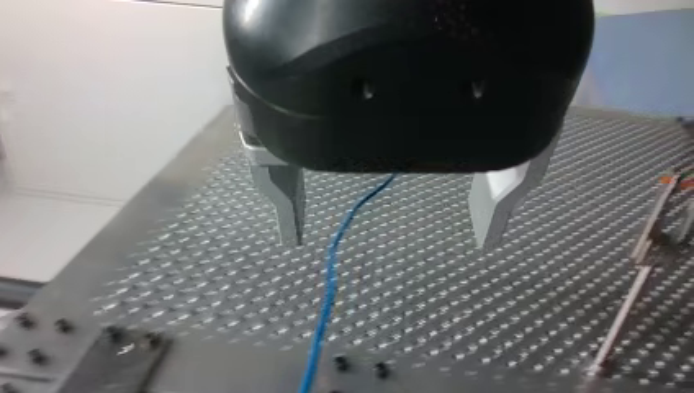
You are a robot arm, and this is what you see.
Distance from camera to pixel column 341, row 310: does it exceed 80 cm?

no

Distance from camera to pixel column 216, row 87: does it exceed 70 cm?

yes

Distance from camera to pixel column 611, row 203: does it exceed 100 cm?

no

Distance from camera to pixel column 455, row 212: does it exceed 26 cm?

yes

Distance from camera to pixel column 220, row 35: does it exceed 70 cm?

yes

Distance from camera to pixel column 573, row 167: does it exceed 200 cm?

no

